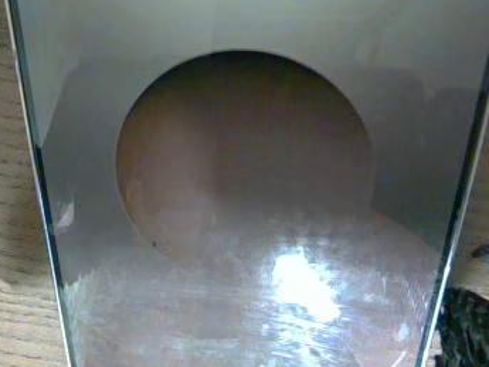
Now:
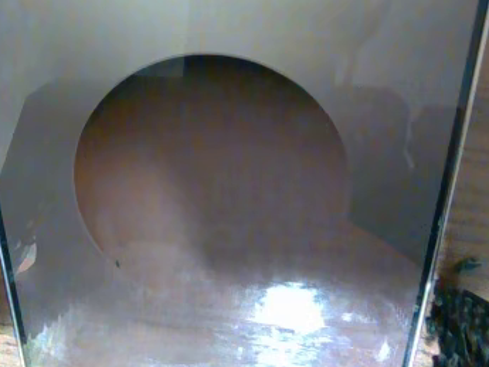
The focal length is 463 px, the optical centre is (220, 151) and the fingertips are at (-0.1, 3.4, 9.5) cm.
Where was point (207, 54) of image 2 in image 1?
[244, 50]
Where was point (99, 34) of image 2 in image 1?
[142, 29]
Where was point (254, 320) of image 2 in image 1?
[279, 299]
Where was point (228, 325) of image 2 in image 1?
[256, 303]
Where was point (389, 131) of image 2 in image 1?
[412, 122]
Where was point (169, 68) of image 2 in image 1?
[207, 61]
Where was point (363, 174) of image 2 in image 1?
[386, 163]
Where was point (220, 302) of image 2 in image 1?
[248, 281]
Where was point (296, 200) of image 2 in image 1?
[322, 186]
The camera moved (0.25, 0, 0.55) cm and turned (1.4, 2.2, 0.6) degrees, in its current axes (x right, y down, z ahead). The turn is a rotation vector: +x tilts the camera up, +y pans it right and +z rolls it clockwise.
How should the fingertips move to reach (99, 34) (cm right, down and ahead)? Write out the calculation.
In image 1: (142, 29)
Lens distortion: small
With the camera's turn undone = (142, 29) rotated by (-1.4, -2.2, -0.6) degrees = (123, 41)
Parallax in x = 123 − 99 = 24 px
Pixels from centre = 123 − 220 = -97 px
Depth = (focal length × move right − pixels from centre × move ahead) ÷ parallax = (463 × 0.25 − (-97) × 0.55) ÷ 24 = (115.75 − (-53.35)) ÷ 24 = 169.1 ÷ 24 = 7.0 cm
Right of the camera = (x − centre x) × depth ÷ focal length = (99 − 220) × 7.0 ÷ 463 = -1.8 cm
Down from the camera = (y − centre y) × depth ÷ focal length = (34 − 151) × 7.0 ÷ 463 = -1.8 cm
From the fingertips = (right, down, depth) − fingertips = (-1.8, -1.8, 7.0) − (-0.1, 3.4, 9.5) = (-1.7, -5.2, -2.5) cm
Is that point where the fingertips would close? no
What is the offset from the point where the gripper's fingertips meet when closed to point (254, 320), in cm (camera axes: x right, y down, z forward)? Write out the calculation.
In image 1: (279, 299)
Lens distortion: small
With the camera's turn undone = (279, 299) rotated by (-1.4, -2.2, -0.6) degrees = (263, 310)
Parallax in y = 310 − 320 = -10 px
Pixels from centre = 310 − 151 = 159 px
Depth = (focal length × move down − pixels from centre × move ahead) ÷ parallax = (463 × 0 − 159 × 0.55) ÷ (-10) = (0 − 87.45) ÷ (-10) = -87.45 ÷ (-10) = 8.7 cm
Right of the camera = (x − centre x) × depth ÷ focal length = (254 − 220) × 8.7 ÷ 463 = 0.6 cm
Down from the camera = (y − centre y) × depth ÷ focal length = (320 − 151) × 8.7 ÷ 463 = 3.2 cm
From the fingertips = (right, down, depth) − fingertips = (0.6, 3.2, 8.7) − (-0.1, 3.4, 9.5) = (0.7, -0.2, -0.8) cm
Is that point where the fingertips would close? yes
